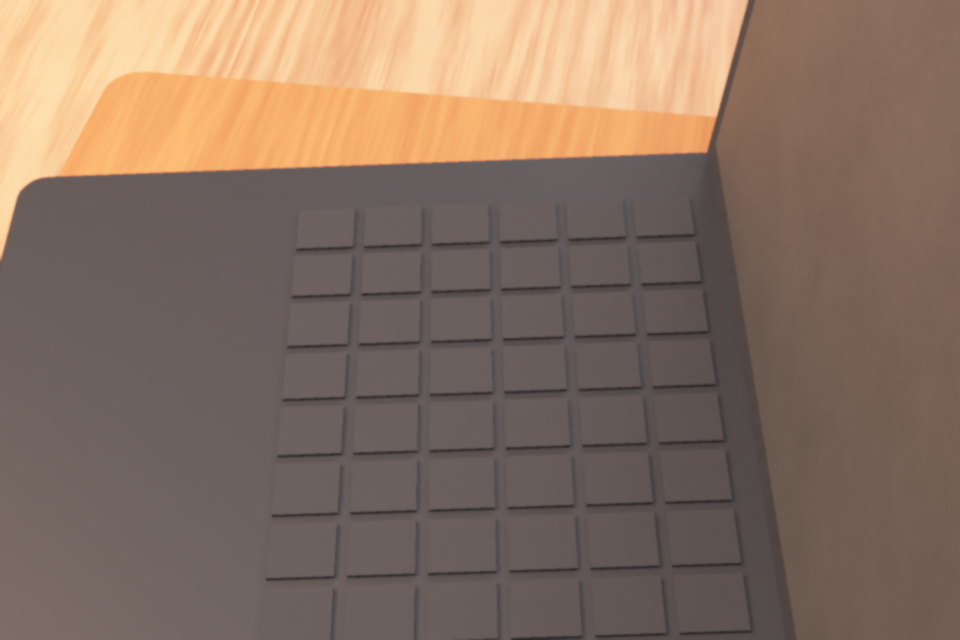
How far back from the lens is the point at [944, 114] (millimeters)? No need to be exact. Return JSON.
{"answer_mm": 326}

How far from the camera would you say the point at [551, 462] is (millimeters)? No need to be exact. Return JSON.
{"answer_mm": 443}

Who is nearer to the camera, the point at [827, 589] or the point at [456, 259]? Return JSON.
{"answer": "point at [827, 589]"}

